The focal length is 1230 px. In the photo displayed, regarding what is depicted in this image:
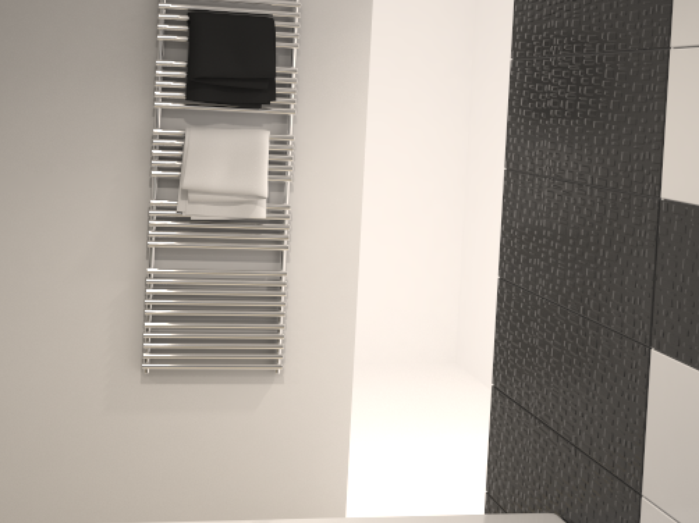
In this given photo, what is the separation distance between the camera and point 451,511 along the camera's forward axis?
192 inches

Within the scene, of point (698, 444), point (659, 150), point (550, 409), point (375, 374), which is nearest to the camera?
point (698, 444)

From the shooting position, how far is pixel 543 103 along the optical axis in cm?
288

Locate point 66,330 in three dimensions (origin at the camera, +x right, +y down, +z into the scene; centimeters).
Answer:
(-94, 23, 414)

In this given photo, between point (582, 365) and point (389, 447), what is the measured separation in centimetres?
316

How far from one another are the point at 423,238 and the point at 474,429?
1683 mm

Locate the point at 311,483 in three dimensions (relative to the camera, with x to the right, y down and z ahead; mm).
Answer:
(-132, 770, 4388)

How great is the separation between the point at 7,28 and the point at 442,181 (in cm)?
387

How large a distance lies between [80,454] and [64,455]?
5cm

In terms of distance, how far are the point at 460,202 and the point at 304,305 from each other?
3.34m

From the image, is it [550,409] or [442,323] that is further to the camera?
[442,323]

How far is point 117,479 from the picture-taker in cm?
425

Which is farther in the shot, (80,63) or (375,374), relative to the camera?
(375,374)

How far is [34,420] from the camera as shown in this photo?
4.16 m

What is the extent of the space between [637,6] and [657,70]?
0.17 meters

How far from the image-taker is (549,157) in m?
2.84

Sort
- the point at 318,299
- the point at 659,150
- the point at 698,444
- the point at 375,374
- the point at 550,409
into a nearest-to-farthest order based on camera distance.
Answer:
the point at 698,444 → the point at 659,150 → the point at 550,409 → the point at 318,299 → the point at 375,374

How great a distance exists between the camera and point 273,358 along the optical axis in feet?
14.0

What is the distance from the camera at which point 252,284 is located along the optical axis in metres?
4.20

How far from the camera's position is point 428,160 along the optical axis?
7.41 metres

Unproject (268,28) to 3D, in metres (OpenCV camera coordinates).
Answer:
(-0.27, -0.77, 4.04)

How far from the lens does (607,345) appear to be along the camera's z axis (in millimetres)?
2509
